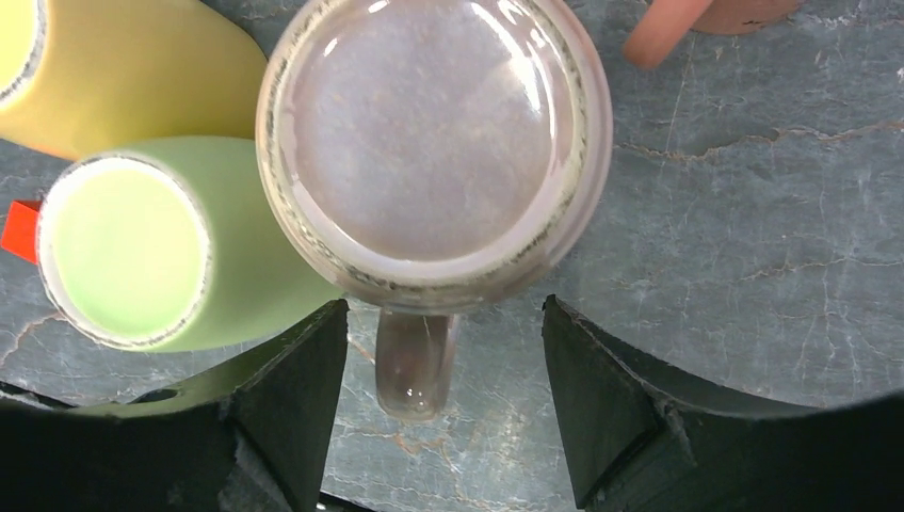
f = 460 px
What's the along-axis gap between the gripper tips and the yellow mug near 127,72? approximately 0.057 metres
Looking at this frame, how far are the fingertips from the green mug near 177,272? approximately 0.078 metres
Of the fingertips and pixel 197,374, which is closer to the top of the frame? the fingertips
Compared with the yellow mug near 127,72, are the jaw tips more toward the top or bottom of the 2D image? bottom
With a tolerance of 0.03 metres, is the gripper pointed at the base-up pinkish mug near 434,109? no
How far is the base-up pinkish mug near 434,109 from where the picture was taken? approximately 0.103 metres
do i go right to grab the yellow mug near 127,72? no
